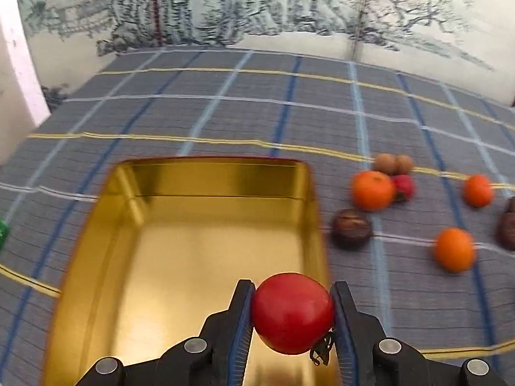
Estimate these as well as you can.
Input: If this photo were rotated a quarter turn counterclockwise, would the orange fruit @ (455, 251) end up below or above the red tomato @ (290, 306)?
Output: Above.
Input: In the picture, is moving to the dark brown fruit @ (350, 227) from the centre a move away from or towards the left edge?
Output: Away from.
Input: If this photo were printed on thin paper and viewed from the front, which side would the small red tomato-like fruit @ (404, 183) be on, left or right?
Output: Right.
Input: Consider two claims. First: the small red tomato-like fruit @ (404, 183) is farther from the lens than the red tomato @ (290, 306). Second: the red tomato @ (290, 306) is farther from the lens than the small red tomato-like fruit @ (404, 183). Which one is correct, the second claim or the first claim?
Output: The first claim.
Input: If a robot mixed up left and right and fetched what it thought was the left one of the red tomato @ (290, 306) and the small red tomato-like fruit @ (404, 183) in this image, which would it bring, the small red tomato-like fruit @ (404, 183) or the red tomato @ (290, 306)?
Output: The small red tomato-like fruit.
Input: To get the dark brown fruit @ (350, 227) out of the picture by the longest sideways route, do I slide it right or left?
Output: Left.
